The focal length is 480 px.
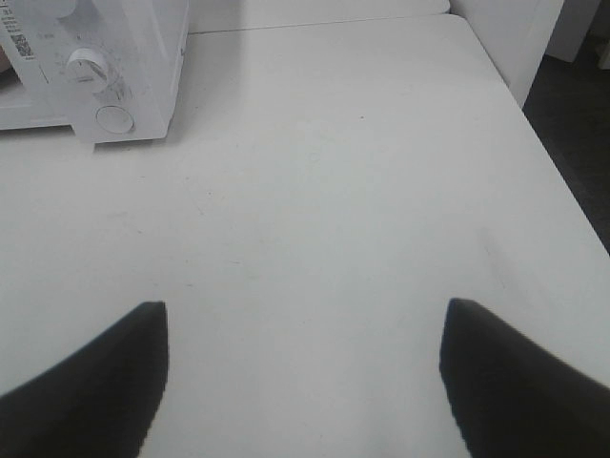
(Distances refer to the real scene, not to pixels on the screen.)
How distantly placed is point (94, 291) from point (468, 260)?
0.326m

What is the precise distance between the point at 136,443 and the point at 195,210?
1.247 ft

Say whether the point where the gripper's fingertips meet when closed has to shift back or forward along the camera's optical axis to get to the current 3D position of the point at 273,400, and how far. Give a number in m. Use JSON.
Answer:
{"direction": "forward", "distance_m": 0.227}

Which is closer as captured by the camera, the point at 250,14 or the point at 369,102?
the point at 369,102

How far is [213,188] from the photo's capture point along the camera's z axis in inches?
19.20

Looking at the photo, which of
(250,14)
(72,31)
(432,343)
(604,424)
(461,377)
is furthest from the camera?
(250,14)

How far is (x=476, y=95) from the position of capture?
0.571 metres

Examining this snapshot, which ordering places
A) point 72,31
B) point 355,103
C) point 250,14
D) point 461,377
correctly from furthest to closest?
point 250,14 > point 355,103 > point 72,31 > point 461,377

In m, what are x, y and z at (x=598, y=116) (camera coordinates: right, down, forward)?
(0.966, -0.309, 1.585)

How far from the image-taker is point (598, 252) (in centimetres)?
42.2

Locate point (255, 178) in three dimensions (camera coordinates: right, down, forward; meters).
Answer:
(-0.051, -0.033, 0.494)

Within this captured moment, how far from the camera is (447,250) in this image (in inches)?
16.83

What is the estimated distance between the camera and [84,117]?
48.9 centimetres

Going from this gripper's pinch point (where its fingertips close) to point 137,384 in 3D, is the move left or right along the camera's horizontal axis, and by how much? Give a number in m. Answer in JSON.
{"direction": "left", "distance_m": 0.034}

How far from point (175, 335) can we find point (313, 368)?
11.4 cm

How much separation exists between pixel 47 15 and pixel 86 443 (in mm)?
428

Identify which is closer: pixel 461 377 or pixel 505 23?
pixel 461 377

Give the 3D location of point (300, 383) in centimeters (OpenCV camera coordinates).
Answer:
(-0.3, 12.8, 35.5)

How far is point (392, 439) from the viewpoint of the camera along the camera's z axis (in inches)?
12.89

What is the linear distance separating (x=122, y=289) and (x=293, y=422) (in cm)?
18.7

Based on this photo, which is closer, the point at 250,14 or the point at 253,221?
the point at 253,221

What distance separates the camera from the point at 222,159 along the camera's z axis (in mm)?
515

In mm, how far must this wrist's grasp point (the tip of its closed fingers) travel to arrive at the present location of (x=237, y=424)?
253

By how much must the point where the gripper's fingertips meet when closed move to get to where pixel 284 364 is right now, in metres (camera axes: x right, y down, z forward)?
(-0.016, 0.086, 0.244)

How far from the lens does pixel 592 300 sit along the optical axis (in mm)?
391

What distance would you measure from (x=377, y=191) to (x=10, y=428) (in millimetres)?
430

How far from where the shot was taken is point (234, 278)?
1.367 feet
